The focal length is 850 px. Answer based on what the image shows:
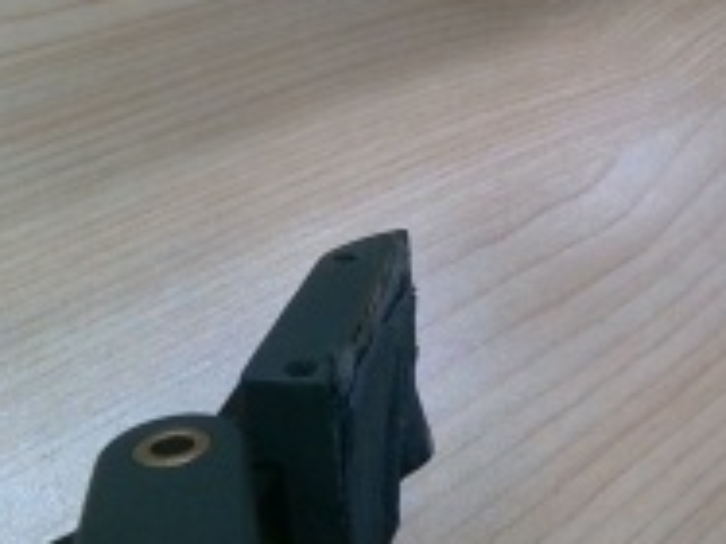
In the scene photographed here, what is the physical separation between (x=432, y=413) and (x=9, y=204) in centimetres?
8.7

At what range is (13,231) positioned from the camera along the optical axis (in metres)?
0.168

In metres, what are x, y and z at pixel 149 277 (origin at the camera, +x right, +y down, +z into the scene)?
(-0.038, 0.001, 0.166)

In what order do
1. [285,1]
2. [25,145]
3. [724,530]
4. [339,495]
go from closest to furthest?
[339,495], [724,530], [25,145], [285,1]

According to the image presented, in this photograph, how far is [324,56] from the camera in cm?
19.3

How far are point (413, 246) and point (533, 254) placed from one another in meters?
0.026

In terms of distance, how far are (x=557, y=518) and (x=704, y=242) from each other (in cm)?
7.4

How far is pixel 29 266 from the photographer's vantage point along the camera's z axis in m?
0.165

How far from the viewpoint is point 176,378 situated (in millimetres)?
158

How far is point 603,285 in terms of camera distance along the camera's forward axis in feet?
0.576

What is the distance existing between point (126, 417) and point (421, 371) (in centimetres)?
5.2

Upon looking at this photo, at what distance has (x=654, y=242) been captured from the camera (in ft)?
0.597

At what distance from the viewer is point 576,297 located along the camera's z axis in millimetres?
174

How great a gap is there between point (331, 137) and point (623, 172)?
0.066 m

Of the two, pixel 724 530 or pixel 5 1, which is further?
pixel 5 1

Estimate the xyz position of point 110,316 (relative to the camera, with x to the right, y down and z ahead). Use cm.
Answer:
(-4.4, 0.8, 16.2)

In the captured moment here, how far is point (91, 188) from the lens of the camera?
17.3 centimetres

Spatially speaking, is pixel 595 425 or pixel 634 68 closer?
pixel 595 425

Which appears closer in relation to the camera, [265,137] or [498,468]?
[498,468]

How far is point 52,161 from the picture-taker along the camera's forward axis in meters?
0.175

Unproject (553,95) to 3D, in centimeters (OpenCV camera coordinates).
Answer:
(4.5, -4.2, 19.7)

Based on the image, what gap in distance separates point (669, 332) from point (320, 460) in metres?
0.119

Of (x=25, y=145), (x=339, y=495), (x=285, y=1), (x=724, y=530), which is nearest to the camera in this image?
(x=339, y=495)
